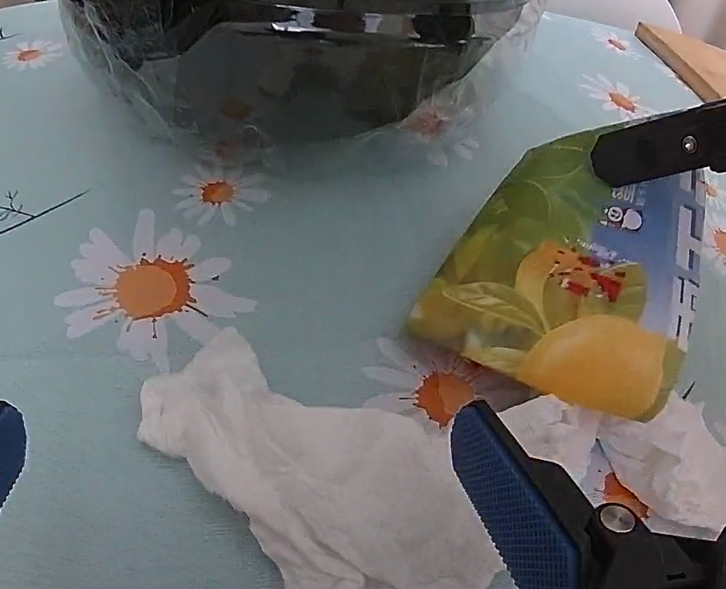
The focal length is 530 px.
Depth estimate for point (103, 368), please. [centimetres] 14.5 centimetres or so.
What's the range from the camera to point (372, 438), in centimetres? Around 14.9 centimetres.
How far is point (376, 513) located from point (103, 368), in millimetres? Just about 90 millimetres.
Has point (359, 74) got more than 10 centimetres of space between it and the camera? Yes
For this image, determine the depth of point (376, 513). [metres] It's 0.136 metres away.
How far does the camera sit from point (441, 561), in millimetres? 131 millimetres from the camera.
